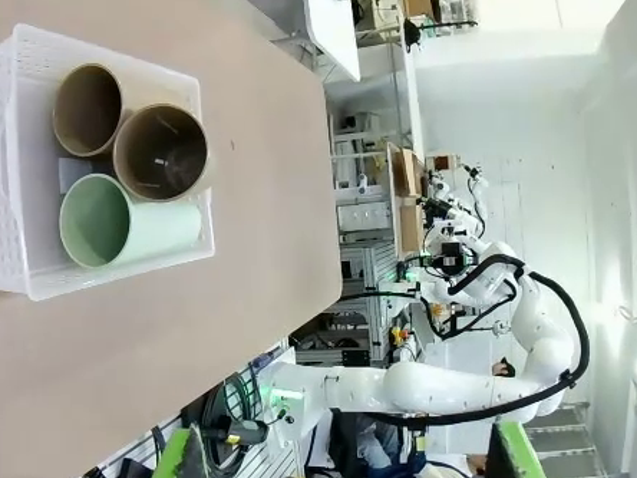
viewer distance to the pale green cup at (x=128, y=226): 0.48 meters
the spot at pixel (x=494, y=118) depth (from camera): 4.56 meters
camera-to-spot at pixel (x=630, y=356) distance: 3.55 meters
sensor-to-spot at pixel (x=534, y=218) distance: 4.60 meters
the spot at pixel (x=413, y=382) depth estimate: 1.09 meters
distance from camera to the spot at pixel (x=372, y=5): 3.88 meters
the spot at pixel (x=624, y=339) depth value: 3.68 meters
